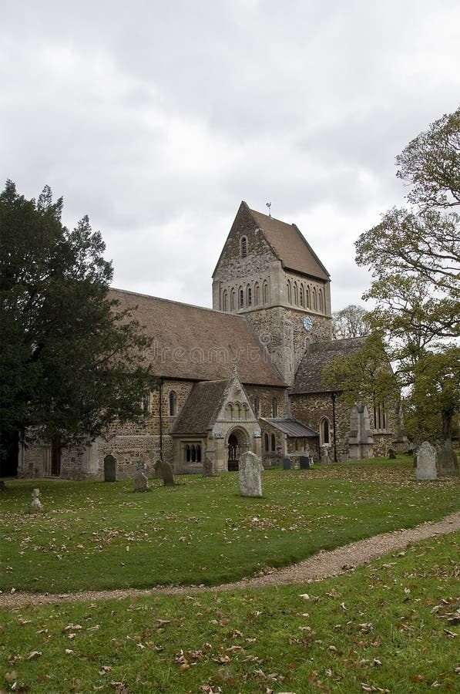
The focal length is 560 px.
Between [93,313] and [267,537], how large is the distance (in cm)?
1181

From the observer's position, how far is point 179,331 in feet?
109

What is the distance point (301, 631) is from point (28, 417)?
14.5 m

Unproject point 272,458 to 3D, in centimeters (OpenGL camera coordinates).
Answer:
(254, -668, -3388)

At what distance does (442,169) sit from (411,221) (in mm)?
2206

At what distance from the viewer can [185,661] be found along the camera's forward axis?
580 centimetres

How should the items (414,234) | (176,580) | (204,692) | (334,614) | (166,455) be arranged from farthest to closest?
(166,455) > (414,234) > (176,580) > (334,614) > (204,692)

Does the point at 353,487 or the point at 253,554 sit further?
the point at 353,487

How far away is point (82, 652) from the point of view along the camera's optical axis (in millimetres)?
6121

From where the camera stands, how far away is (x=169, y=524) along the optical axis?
12.3 meters

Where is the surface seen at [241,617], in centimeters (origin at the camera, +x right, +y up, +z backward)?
(14, -331, -691)

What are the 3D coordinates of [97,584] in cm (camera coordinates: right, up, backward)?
(-202, -361, -861)

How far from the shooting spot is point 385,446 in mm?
37125

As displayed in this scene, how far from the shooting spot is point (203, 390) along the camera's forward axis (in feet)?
102

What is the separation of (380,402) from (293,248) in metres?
21.1

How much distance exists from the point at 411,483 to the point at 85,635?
15626 mm

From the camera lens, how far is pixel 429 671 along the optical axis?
16.9 ft

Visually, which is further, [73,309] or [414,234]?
[414,234]

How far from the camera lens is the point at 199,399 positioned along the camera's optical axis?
100 ft

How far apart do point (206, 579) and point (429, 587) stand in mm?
3356

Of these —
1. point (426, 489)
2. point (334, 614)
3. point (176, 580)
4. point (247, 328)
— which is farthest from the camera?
point (247, 328)

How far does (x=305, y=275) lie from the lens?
4169cm

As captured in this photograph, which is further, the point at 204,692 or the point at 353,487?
the point at 353,487
